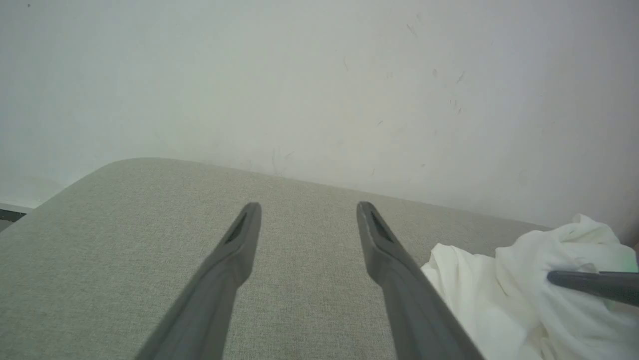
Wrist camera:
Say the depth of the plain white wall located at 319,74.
Roughly 53.7 centimetres from the viewpoint.
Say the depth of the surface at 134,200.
Roughly 33.1 centimetres from the viewpoint.
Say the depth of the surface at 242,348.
Roughly 19.3 centimetres from the viewpoint.
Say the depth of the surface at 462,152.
Roughly 63.5 centimetres from the viewpoint.
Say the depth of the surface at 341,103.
Roughly 56.5 centimetres from the viewpoint.
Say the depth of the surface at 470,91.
Roughly 56.9 centimetres from the viewpoint.
